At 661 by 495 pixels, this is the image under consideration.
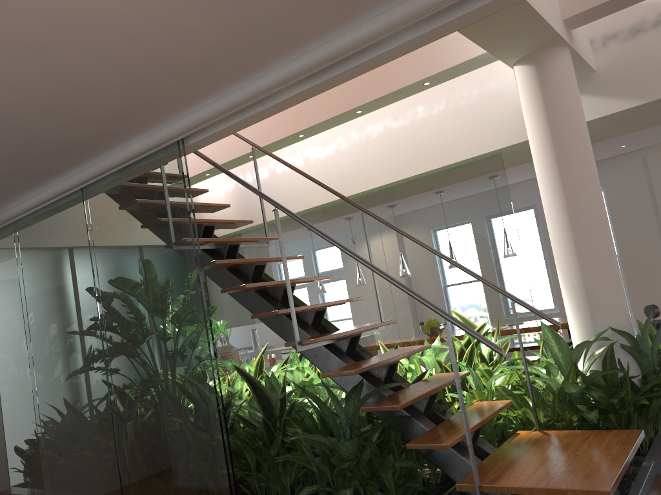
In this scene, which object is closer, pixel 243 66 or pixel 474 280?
pixel 243 66

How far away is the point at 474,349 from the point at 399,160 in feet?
6.32

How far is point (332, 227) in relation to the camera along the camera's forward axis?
542cm

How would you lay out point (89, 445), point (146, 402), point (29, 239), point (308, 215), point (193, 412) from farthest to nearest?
point (308, 215), point (29, 239), point (89, 445), point (146, 402), point (193, 412)

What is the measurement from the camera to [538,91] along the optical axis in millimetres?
3314

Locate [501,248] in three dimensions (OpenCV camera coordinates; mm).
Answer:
(1328, 8, 4451)

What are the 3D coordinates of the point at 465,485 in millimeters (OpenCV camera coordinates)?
(541, 955, 2292)

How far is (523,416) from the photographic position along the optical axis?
3120 millimetres

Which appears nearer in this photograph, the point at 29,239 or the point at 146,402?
the point at 146,402

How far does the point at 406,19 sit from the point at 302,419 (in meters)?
2.33

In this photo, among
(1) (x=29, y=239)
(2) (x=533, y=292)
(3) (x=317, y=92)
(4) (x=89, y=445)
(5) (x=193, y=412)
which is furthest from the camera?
(2) (x=533, y=292)

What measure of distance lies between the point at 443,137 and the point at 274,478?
2888 mm

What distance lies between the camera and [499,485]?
2.21 m

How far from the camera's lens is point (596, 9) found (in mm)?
3226

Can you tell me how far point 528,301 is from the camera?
4334 millimetres

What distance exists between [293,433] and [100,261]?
1.51 meters

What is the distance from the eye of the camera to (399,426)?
2757 mm

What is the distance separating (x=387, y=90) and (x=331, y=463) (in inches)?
98.9

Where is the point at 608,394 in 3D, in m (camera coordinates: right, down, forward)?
(1.39, 0.74, 2.87)

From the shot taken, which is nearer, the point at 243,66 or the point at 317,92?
the point at 243,66

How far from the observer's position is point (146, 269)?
3.09 meters

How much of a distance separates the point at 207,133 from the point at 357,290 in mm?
2716

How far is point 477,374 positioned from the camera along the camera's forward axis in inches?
136
